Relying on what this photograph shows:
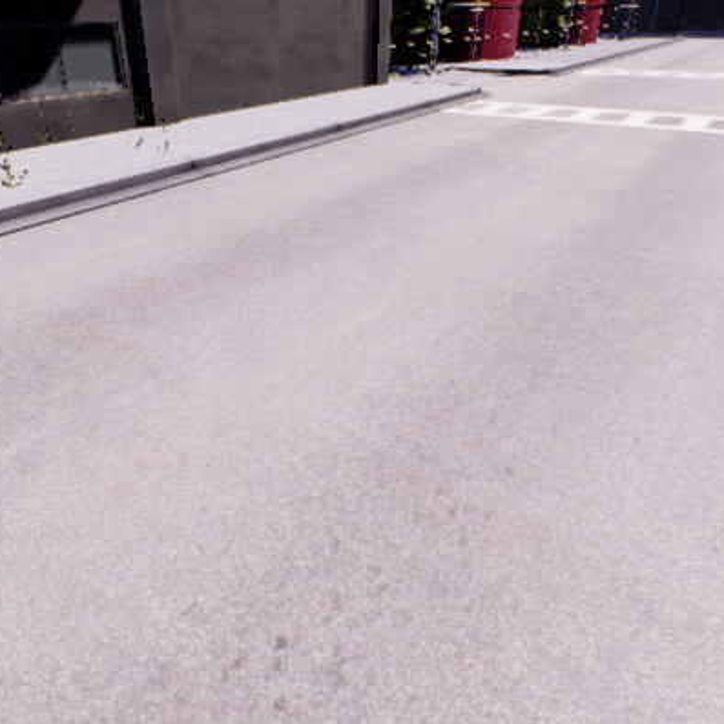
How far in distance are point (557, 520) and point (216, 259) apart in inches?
198

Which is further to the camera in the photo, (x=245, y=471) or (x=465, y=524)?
(x=245, y=471)

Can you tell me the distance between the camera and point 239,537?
3470 millimetres

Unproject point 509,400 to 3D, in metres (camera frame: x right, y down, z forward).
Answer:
(1.13, 0.28, 4.75)

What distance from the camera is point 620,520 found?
3.74m

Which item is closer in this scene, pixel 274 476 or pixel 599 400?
pixel 274 476

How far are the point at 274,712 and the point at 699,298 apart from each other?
19.3 ft

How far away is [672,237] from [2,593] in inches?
329

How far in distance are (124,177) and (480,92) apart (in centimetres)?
1617

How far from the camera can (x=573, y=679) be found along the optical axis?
290 centimetres

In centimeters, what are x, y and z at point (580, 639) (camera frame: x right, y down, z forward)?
(104, 132, 307)

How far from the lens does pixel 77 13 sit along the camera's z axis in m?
11.5

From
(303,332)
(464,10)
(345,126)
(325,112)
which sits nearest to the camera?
(303,332)

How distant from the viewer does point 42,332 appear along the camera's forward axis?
5421 mm

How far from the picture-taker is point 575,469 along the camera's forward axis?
410cm

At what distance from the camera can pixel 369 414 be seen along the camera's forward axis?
452 centimetres

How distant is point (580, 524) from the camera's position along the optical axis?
3698 millimetres

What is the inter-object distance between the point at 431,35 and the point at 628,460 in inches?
1173

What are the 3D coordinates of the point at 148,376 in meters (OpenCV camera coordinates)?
(-1.83, 0.11, 4.84)

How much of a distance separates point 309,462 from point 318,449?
14 centimetres

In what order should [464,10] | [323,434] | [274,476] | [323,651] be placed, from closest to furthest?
1. [323,651]
2. [274,476]
3. [323,434]
4. [464,10]

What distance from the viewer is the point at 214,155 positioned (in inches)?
438

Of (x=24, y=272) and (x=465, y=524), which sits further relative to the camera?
(x=24, y=272)
